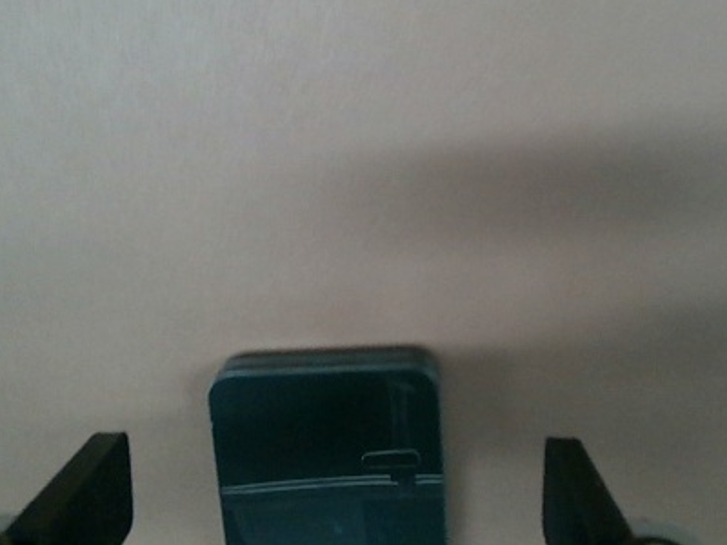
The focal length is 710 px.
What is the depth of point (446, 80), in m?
0.21
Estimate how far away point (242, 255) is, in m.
0.22
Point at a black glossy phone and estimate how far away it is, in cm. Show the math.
Position in the image: (333, 478)
Endpoints: (218, 484), (443, 473)
Size in the image = sqrt((443 - 218)^2 + (484 - 473)^2) = 225 px
Real size: about 7.0 cm
Distance from the camera = focal length * real size / size in the image = 710 * 7.0 / 225 = 22.1 cm
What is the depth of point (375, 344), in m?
0.23
